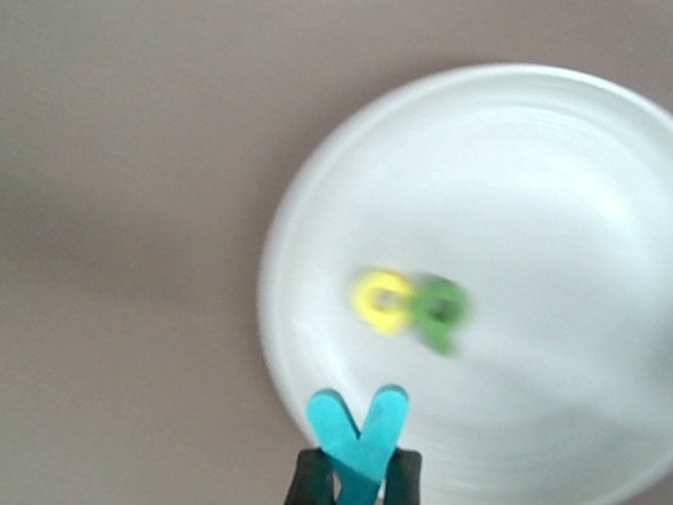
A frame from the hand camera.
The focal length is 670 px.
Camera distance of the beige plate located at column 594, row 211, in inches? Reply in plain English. The camera sees the beige plate located at column 594, row 211 at a depth of 10.6 inches.
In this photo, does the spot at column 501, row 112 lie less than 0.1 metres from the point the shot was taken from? no
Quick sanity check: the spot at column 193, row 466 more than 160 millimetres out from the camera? yes
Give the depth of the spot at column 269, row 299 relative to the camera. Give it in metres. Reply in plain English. In this image, the depth of the spot at column 269, row 299 is roughly 0.276 metres.
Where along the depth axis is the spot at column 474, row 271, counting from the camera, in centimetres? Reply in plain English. The distance between the lens and the spot at column 474, row 271 is 28.3 centimetres.
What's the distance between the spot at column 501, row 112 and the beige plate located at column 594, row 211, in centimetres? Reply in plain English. As the crow flies, the spot at column 501, row 112 to the beige plate located at column 594, row 211 is 5.8 centimetres.
